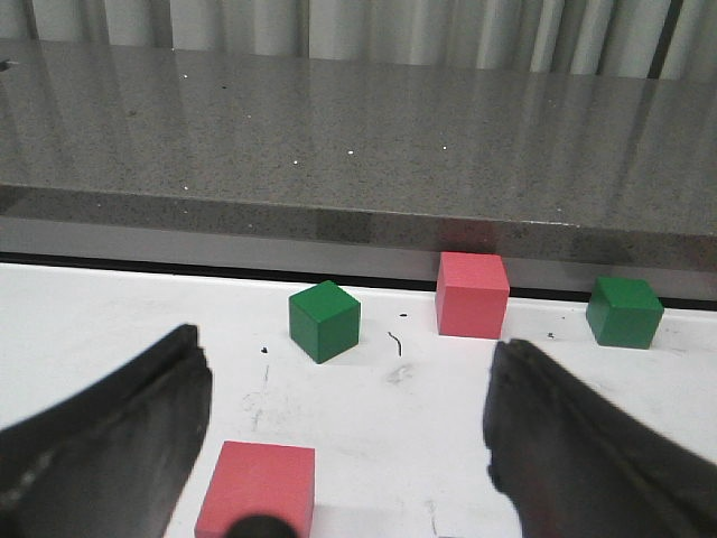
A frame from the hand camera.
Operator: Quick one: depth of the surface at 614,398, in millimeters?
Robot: 477 millimeters
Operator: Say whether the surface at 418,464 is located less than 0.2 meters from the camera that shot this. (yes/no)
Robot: No
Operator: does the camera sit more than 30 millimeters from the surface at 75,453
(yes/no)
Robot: Yes
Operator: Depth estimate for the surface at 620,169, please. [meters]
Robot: 0.676 meters
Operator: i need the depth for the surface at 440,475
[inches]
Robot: 16.0 inches
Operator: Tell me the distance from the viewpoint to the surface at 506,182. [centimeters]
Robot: 62.9 centimeters
